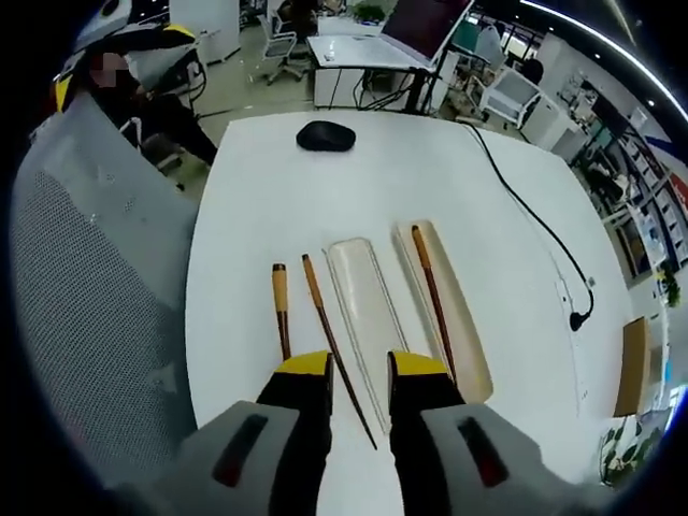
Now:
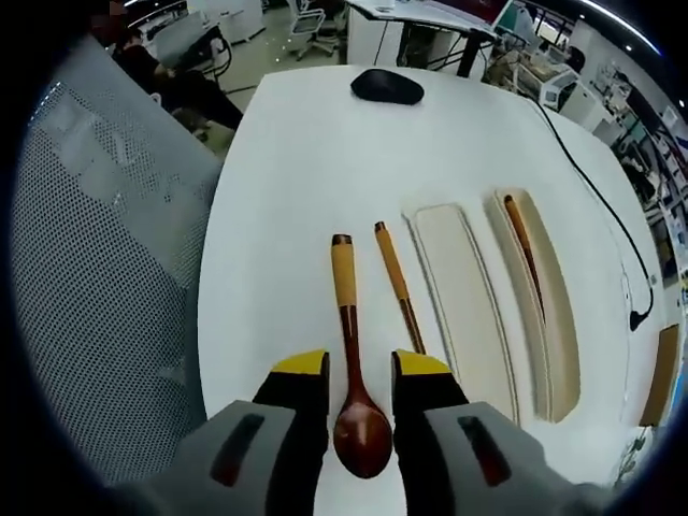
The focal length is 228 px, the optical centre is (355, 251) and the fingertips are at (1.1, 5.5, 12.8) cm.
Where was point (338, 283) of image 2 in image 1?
[277, 301]
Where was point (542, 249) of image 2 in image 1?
[444, 268]
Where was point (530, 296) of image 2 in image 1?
[426, 308]
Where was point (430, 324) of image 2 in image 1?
[341, 331]
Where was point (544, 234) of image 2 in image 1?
[444, 256]
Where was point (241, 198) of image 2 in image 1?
[212, 238]
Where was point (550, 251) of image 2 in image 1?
[450, 269]
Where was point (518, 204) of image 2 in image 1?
[423, 232]
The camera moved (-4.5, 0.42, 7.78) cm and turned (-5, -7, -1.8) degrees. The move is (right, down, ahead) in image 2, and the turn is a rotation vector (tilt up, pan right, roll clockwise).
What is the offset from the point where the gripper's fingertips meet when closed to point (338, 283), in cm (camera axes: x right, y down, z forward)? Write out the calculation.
Match in image 1: (277, 301)
Lens distortion: too large to triangulate
Depth by eye ≈ 16.1 cm
Right of the camera = (x - centre x) · depth / focal length = (338 - 355) · 16.1 / 228 = -1.2 cm
Down from the camera = (y - centre y) · depth / focal length = (283 - 251) · 16.1 / 228 = 2.3 cm
From the fingertips = (right, down, depth) - fingertips = (-1.2, 2.3, 16.1) - (1.1, 5.5, 12.8) = (-2.3, -3.2, 3.3) cm
Between the fingers? no
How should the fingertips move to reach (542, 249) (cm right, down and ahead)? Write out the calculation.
Match in image 1: (444, 268)
Lens distortion: too large to triangulate
Depth by eye ≈ 16.5 cm
Right of the camera ≈ 18.0 cm
Down from the camera ≈ -0.2 cm
From the fingertips = (right, down, depth) - fingertips = (18.0, -0.2, 16.5) - (1.1, 5.5, 12.8) = (16.9, -5.7, 3.7) cm
Between the fingers? no
